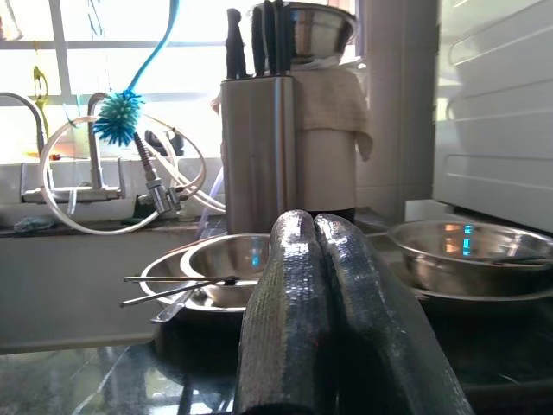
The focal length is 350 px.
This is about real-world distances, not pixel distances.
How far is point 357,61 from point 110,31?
19.57 inches

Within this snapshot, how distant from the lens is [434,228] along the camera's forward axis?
1.198 ft

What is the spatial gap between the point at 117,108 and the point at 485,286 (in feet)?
1.690

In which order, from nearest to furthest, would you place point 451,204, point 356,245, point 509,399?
point 356,245, point 509,399, point 451,204

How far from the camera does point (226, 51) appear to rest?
1.569 ft

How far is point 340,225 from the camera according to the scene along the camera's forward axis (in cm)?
8.7

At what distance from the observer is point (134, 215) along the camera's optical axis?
2.281 feet

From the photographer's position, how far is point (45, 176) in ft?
2.086

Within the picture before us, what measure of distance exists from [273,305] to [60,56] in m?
0.811

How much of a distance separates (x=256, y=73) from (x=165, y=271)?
0.318 metres

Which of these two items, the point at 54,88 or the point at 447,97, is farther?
the point at 54,88

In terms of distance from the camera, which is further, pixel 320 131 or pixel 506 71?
pixel 320 131

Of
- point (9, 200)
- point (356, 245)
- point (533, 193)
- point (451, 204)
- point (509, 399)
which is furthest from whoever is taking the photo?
point (9, 200)

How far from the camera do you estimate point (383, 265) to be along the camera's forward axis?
7.0 centimetres

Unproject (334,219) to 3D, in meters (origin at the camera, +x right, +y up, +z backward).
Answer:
(0.016, -0.004, -0.092)

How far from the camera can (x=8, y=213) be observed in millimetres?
669

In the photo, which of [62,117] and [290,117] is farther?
[62,117]

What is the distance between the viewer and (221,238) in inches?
14.57

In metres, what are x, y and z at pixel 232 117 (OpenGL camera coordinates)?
(-0.061, 0.118, -0.475)

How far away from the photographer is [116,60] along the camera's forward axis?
694 mm

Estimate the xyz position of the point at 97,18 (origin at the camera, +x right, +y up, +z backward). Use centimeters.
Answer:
(-35.7, 36.8, -68.1)

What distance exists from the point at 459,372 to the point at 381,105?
60.4cm

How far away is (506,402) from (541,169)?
28.9 cm
